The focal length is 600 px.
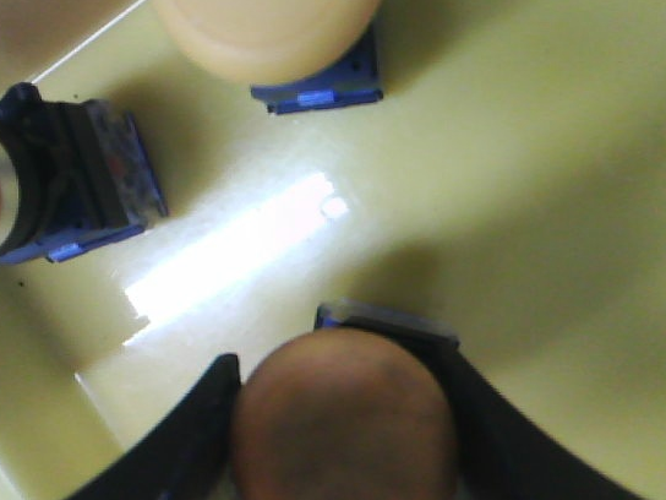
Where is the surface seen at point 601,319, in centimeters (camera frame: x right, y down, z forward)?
(7.3, 1.9, 16.6)

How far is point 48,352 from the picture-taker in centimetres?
18.8

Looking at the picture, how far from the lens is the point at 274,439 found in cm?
9.6

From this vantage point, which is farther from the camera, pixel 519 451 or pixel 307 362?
pixel 307 362

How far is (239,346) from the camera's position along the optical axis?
0.596ft

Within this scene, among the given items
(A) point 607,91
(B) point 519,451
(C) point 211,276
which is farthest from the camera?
(C) point 211,276

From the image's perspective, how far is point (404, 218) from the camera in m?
0.17

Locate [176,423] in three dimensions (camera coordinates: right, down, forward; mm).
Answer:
(-22, 25, 88)

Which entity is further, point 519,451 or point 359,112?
point 359,112

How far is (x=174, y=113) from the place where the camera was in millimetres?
175

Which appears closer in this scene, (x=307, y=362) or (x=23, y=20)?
(x=307, y=362)

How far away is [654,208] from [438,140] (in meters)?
0.06

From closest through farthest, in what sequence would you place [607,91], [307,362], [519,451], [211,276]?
[519,451]
[307,362]
[607,91]
[211,276]

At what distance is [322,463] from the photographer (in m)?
0.10

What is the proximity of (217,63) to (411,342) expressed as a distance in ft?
0.30

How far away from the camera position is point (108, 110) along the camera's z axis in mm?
162

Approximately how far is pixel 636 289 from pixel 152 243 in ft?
0.45

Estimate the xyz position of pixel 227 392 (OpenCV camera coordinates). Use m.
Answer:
(-0.017, 0.023, 0.098)

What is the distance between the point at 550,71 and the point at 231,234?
3.88 inches

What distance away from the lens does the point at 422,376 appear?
9.9cm

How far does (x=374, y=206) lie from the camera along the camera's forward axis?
0.560 feet

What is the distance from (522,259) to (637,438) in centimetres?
5.8

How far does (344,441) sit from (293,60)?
2.37 inches
